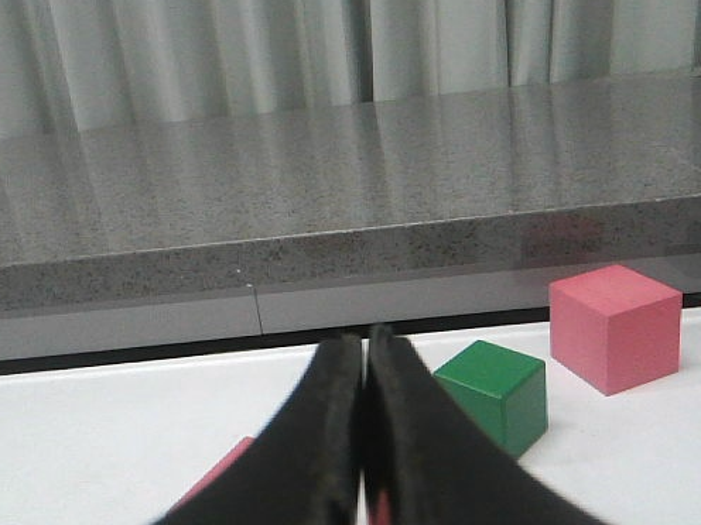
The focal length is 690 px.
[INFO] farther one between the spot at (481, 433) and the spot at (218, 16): the spot at (218, 16)
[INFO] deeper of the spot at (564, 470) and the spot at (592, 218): the spot at (592, 218)
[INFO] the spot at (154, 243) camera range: 56.6 centimetres
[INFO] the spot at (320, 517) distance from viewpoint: 6.9 centimetres
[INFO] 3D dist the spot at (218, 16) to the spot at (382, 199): 67.7 centimetres
